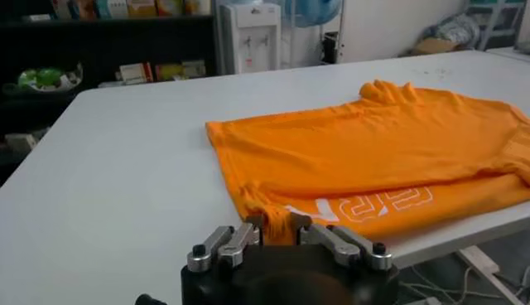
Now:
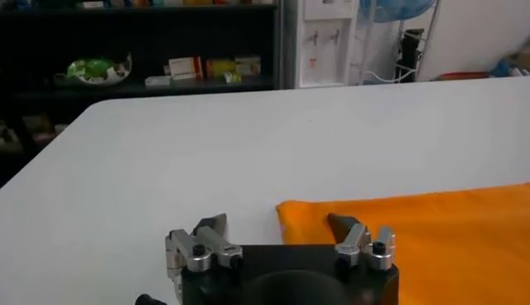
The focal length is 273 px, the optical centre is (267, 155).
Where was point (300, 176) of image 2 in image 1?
[219, 117]
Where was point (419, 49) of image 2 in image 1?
[336, 48]
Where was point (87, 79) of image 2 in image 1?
[39, 88]
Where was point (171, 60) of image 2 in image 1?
[121, 67]
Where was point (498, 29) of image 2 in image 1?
[396, 30]
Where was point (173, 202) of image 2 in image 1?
[150, 132]
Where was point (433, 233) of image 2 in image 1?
[278, 130]
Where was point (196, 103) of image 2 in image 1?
[155, 88]
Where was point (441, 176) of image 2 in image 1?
[292, 111]
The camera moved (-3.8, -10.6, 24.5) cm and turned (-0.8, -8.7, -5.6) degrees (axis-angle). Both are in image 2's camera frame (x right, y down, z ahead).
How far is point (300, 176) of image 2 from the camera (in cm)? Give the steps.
Match in image 1: (219, 117)
Lens distortion: small
Corrected for the turn = (219, 117) rotated by (0.8, 8.7, 5.6) degrees = (265, 111)
Shift in y = 111 - 176 = -65 px
Pixels from centre = 111 - 155 = -44 px
Depth = (focal length * move down - pixels from centre * move ahead) / shift = (273 * (-10.6) - (-44) * 24.5) / (-65) = (-2893.8 - (-1078)) / (-65) = -1815.8 / (-65) = 27.9 cm
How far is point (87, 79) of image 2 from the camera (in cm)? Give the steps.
Match in image 1: (39, 88)
Lens distortion: small
Corrected for the turn = (39, 88) rotated by (0.8, 8.7, 5.6) degrees = (108, 73)
Shift in x = 108 - 87 = 21 px
Pixels from centre = 108 - 267 = -159 px
Depth = (focal length * move right - pixels from centre * move ahead) / shift = (273 * (-3.8) - (-159) * 24.5) / 21 = (-1037.4 - (-3895.5)) / 21 = 2858.1 / 21 = 136.1 cm
